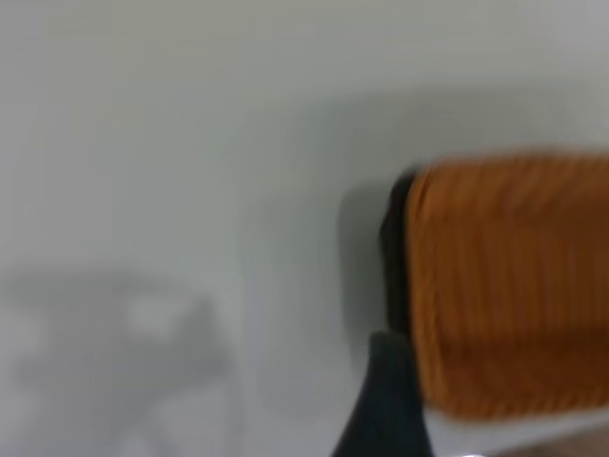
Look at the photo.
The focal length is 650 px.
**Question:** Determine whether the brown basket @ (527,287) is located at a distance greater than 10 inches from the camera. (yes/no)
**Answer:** Yes

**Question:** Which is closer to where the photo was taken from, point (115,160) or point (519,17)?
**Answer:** Point (115,160) is closer to the camera.

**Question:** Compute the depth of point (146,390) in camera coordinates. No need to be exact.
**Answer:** About 21 inches.

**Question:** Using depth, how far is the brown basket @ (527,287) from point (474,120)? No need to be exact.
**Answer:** roughly 7 inches

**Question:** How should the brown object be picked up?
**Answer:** Grip it gently by its rim and keep it level while lifting.

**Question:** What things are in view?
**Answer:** a brown tray-like object, a dark gripper finger, a pale surface

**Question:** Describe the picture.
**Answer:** A blurry view of a pale surface with shadows on it, a brown ribbed container with a dark side at the right, and a dark gripper finger at the bottom.

